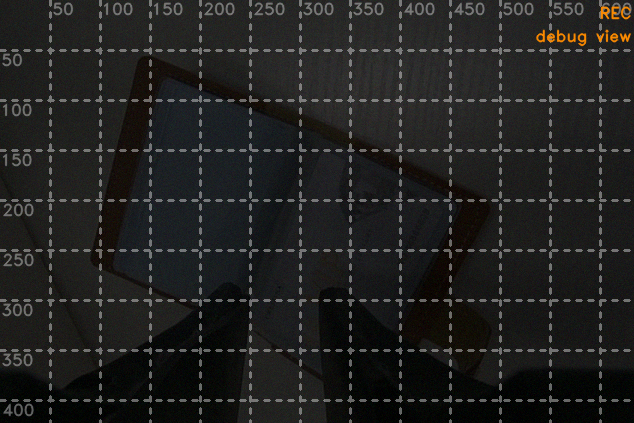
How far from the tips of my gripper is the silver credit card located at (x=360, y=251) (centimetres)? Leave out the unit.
5.7

